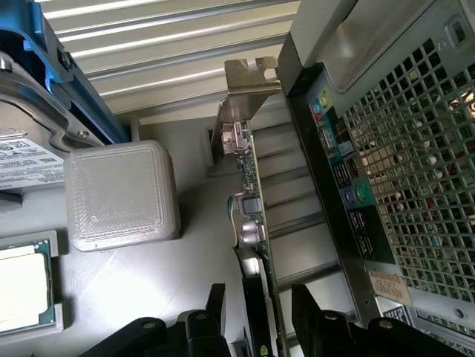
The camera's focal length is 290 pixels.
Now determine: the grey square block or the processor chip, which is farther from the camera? the processor chip
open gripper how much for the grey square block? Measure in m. 0.029 m
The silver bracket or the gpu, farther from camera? the gpu
